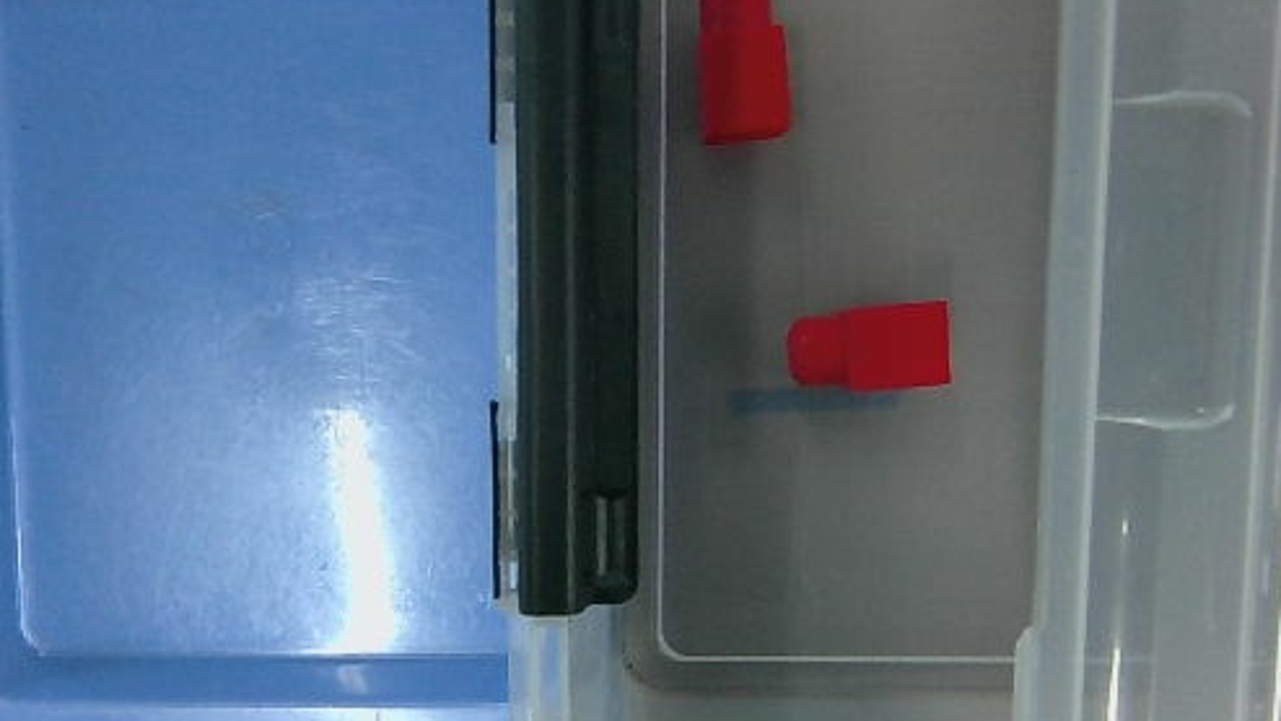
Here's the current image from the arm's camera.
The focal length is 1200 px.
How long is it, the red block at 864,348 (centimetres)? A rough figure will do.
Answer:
roughly 6 cm
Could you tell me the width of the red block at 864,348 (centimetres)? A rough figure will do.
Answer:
roughly 3 cm
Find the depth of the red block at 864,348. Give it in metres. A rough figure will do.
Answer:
roughly 0.44 m
